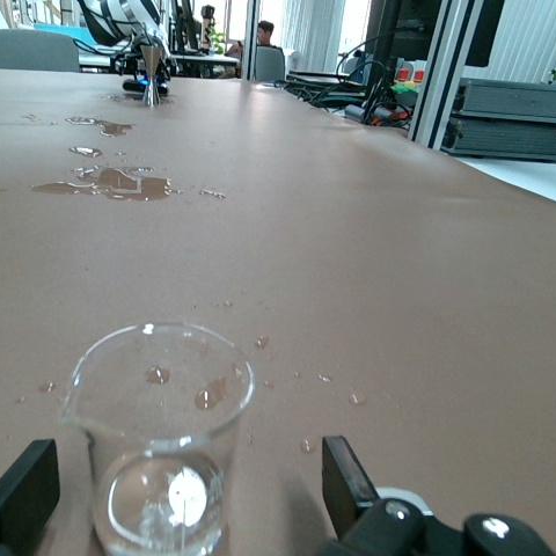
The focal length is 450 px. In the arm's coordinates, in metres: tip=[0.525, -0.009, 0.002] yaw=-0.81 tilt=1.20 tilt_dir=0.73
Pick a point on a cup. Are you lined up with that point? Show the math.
Cup: at (158, 396)
Spot straight below the gripper: (190, 466)
Gap right in the picture ≈ -0.016 m
Gap up in the picture ≈ 0.036 m
Picture right, in the arm's axes = (cos(yaw), sin(yaw)) = (cos(-0.81), sin(-0.81)) = (0.689, -0.724)
Picture up, in the arm's axes = (-sin(yaw), cos(yaw)) = (0.724, 0.689)
Move = gap right × picture right + gap up × picture up = -0.016 × (0.689, -0.724) + 0.036 × (0.724, 0.689) = (0.015, 0.036) m
Goal = tip + move = (0.525, -0.009) + (0.015, 0.036) = (0.540, 0.027) m
Distance to move = √(0.015² + 0.036²) = 0.039 m
Lined up (within 0.02 m)? 0.039 ≥ 0.02, so no
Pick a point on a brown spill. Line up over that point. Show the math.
Brown spill: at (212, 394)
Spot straight below the gripper: (190, 466)
Gap right in the picture ≈ 0.008 m
Gap up in the picture ≈ 0.040 m
Picture right, in the arm's axes = (cos(yaw), sin(yaw)) = (cos(-0.81), sin(-0.81)) = (0.689, -0.724)
Picture up, in the arm's axes = (-sin(yaw), cos(yaw)) = (0.724, 0.689)
Move = gap right × picture right + gap up × picture up = 0.008 × (0.689, -0.724) + 0.040 × (0.724, 0.689) = (0.034, 0.022) m
Goal = tip + move = (0.525, -0.009) + (0.034, 0.022) = (0.559, 0.013) m
Distance to move = √(0.034² + 0.022²) = 0.040 m
Already lined up (within 0.02 m)? 0.040 ≥ 0.02, so no
